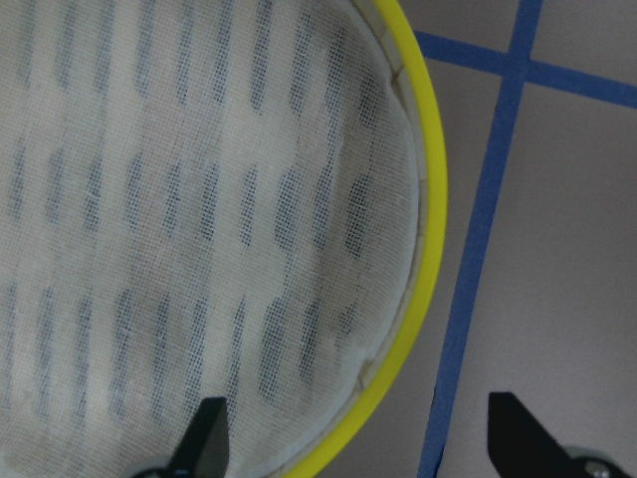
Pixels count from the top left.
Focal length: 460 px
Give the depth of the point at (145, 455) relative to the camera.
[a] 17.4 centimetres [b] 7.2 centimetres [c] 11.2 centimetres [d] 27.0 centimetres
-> [a]
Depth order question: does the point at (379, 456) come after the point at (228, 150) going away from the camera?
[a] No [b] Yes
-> [b]
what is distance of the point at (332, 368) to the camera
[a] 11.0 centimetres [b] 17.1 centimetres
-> [b]
